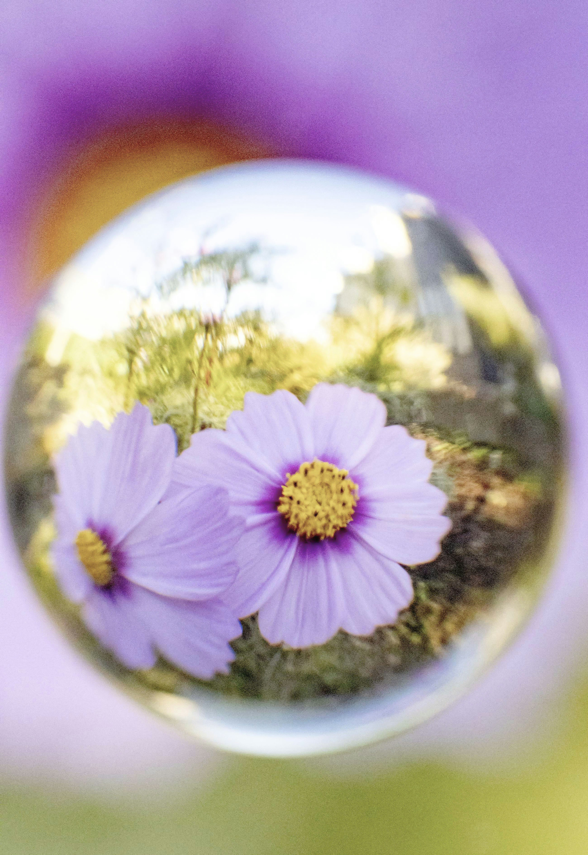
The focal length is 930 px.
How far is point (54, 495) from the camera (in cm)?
5.8
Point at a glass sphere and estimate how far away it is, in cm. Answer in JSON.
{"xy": [287, 456], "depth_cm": 5.2}
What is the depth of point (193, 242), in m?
0.057
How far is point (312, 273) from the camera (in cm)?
5.4
